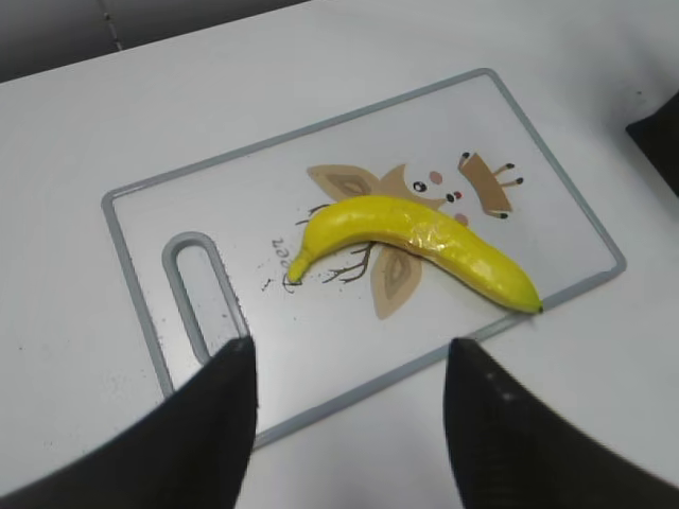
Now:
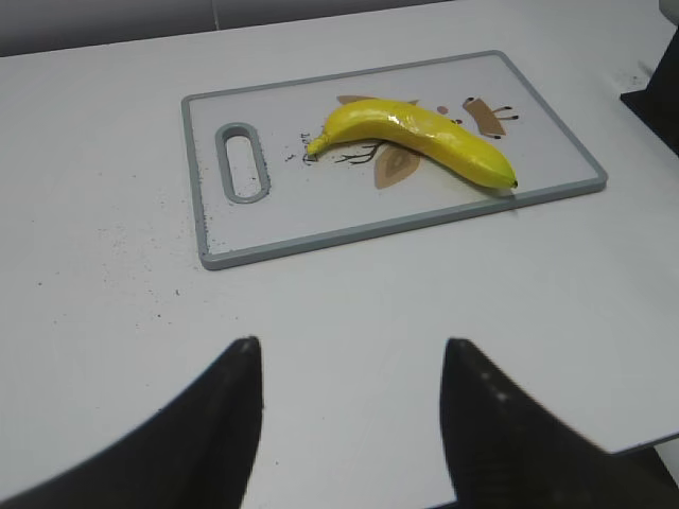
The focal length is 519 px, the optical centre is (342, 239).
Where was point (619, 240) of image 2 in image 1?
[645, 349]
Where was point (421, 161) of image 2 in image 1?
[423, 266]
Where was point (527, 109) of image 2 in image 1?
[532, 165]
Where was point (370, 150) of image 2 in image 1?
[362, 256]
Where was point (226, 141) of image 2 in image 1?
[176, 259]
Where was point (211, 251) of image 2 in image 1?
hidden
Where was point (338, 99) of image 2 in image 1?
[308, 173]
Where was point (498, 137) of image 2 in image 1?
[504, 215]
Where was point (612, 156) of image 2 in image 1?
[627, 224]
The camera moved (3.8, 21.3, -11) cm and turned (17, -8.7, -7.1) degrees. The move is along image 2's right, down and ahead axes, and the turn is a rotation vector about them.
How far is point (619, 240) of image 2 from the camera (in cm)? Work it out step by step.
Match in image 1: (645, 349)
Lens distortion: small
With the camera's turn undone = (645, 349) rotated by (-17, 8.7, 7.1) degrees = (785, 607)
Parallax in y = 607 − 240 = 367 px
Pixels from centre = 607 − 239 = 368 px
Depth = (focal length × move down − pixels from centre × move ahead) ÷ parallax = (519 × 21.3 − 368 × (-11)) ÷ 367 = (11054.7 − (-4048)) ÷ 367 = 15102.7 ÷ 367 = 41.2 cm
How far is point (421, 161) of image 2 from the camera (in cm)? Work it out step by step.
Match in image 1: (423, 266)
Lens distortion: small
With the camera's turn undone = (423, 266) rotated by (-17, 8.7, 7.1) degrees = (500, 448)
Parallax in y = 448 − 161 = 287 px
Pixels from centre = 448 − 239 = 209 px
Depth = (focal length × move down − pixels from centre × move ahead) ÷ parallax = (519 × 21.3 − 209 × (-11)) ÷ 287 = (11054.7 − (-2299)) ÷ 287 = 13353.7 ÷ 287 = 46.5 cm
